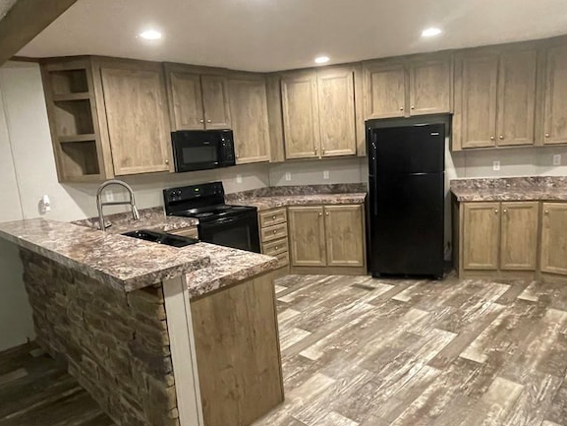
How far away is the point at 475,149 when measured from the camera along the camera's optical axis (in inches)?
166

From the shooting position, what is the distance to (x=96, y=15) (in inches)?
93.0

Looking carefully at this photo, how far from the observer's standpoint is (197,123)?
13.2ft

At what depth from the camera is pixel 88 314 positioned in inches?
89.7

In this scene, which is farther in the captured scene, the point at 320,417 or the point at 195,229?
the point at 195,229

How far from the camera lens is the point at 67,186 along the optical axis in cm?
346

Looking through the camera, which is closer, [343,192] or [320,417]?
[320,417]

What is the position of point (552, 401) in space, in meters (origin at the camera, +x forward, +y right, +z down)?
(2.21, 1.49, 1.05)

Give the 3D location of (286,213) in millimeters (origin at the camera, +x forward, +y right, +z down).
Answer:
(4580, 32, 1)

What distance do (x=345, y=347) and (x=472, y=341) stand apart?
0.92 metres

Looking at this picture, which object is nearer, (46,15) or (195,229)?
(46,15)

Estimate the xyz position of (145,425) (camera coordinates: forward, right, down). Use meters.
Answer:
(1.96, -0.69, 1.06)

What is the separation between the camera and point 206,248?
243 centimetres

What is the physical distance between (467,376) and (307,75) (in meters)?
3.44

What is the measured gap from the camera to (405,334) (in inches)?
121

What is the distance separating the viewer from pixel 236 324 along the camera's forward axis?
2032 millimetres

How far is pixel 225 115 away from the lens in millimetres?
4289

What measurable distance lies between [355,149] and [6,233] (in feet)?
11.1

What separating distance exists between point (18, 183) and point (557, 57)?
4.89 metres

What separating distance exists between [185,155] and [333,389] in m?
2.55

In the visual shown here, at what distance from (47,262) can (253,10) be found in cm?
215

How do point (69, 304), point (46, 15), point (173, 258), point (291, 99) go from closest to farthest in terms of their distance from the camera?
1. point (173, 258)
2. point (46, 15)
3. point (69, 304)
4. point (291, 99)

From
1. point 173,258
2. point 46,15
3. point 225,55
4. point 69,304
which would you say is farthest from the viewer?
point 225,55
